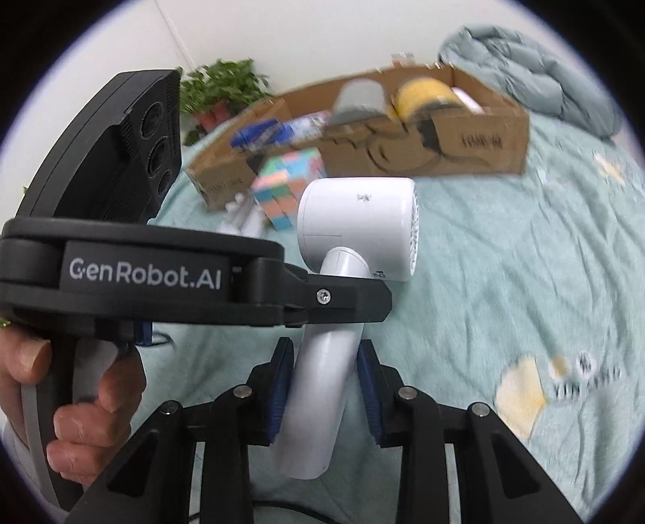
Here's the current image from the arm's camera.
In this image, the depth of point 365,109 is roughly 18 cm.
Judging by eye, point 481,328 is 12 cm from the camera.
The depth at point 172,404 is 7 cm.
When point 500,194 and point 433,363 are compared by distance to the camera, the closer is point 433,363.
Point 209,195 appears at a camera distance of 29 cm.
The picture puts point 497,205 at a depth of 18 cm.
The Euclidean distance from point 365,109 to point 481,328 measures 20 cm.
